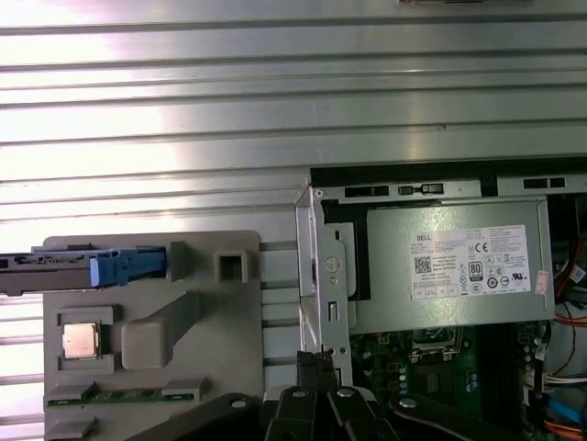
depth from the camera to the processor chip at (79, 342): 34.5 cm.
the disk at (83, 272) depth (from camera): 21.7 cm.
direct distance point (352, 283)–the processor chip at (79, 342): 28.7 cm.
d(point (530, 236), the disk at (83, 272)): 27.9 cm.
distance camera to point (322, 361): 15.4 cm.
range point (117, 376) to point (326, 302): 26.7 cm.
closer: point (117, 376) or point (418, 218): Point (418, 218).
